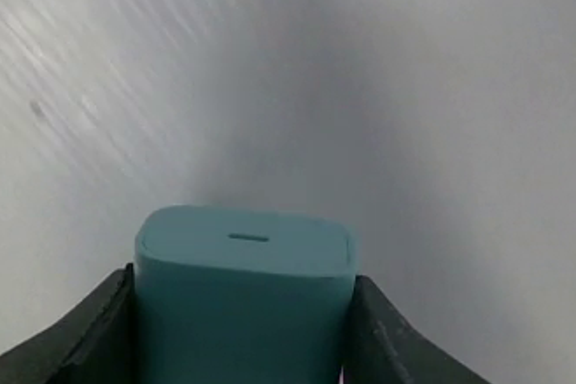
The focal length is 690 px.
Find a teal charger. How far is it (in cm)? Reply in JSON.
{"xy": [240, 291], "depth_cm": 12.4}
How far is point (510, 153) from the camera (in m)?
0.180
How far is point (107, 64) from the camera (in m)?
0.171
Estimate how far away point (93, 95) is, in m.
0.173
